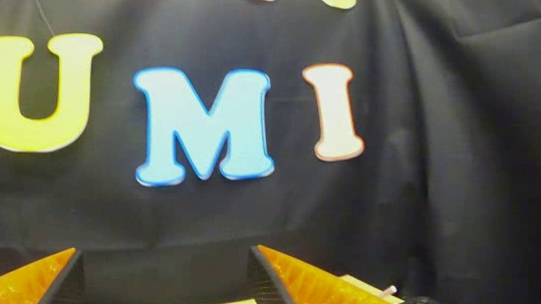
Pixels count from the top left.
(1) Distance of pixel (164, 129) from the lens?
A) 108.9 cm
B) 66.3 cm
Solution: B
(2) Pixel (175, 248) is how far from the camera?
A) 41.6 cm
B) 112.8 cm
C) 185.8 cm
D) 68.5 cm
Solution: D
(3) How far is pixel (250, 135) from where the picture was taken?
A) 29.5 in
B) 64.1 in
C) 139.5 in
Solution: A
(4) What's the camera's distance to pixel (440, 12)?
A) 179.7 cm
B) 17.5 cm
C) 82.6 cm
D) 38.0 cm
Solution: C
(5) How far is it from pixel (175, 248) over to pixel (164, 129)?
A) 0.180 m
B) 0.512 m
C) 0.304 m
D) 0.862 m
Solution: C
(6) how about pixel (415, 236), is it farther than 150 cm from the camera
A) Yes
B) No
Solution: B
